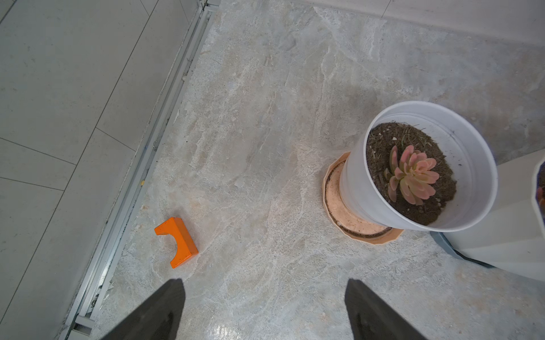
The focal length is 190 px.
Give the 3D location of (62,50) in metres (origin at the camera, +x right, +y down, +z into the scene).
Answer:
(-0.240, -0.144, 0.226)

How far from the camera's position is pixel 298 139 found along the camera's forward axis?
0.330m

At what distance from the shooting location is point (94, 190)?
0.993 feet

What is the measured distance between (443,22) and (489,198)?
400 millimetres

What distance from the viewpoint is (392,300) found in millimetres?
270

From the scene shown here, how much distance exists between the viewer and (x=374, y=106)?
34.3 centimetres

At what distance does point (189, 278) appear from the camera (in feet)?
0.906

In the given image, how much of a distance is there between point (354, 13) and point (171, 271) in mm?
567

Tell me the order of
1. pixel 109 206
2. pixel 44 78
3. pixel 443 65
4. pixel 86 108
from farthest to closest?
pixel 443 65 → pixel 109 206 → pixel 86 108 → pixel 44 78

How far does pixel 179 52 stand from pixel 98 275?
415 mm

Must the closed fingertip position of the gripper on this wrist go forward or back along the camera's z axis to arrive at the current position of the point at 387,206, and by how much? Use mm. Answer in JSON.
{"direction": "forward", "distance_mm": 86}

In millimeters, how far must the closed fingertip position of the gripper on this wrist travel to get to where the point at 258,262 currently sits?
198

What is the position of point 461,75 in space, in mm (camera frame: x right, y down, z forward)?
(368, -181, 356)

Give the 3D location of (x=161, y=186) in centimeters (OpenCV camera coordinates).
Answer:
(-16.9, 1.3, 31.0)

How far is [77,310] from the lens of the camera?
290mm

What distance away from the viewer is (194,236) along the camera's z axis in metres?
0.291

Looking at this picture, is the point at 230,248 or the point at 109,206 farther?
the point at 109,206

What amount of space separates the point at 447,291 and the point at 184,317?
0.377 m

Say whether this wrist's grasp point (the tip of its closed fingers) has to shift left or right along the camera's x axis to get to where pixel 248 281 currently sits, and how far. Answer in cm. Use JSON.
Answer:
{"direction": "left", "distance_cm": 2.4}

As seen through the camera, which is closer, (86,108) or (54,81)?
(54,81)

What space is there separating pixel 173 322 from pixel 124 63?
14.56 inches

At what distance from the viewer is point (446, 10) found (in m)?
0.369

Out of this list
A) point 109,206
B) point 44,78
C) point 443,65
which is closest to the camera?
point 44,78

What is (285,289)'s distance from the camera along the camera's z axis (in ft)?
0.898

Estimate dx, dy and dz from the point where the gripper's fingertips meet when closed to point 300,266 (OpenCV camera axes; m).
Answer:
(0.053, 0.071, 0.186)

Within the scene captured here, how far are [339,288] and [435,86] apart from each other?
1.249 ft

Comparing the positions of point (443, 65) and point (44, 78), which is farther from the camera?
point (443, 65)
